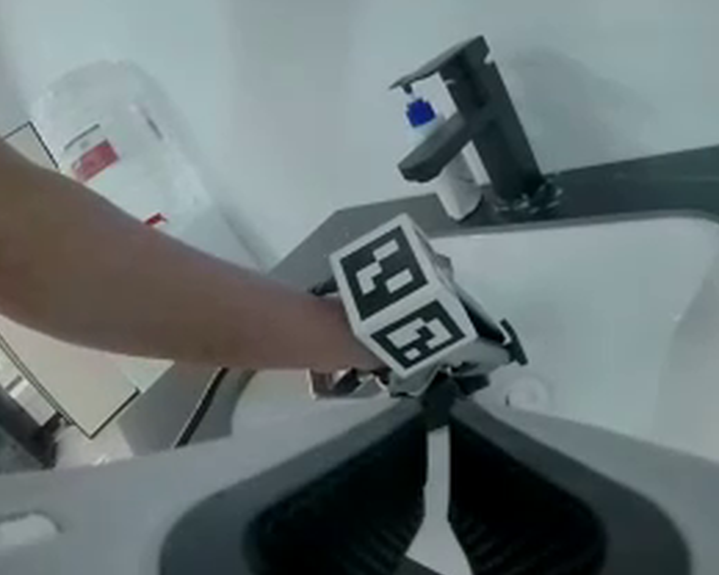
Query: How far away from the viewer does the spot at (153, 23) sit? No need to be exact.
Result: Around 28 inches.
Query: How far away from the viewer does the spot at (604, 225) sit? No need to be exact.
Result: Around 13 inches.
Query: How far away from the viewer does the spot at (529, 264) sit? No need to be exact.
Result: Around 16 inches.
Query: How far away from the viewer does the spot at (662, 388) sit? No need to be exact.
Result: Around 12 inches.
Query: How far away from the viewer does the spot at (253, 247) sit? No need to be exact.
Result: Around 42 inches.
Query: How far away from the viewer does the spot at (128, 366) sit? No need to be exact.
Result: Around 65 inches.
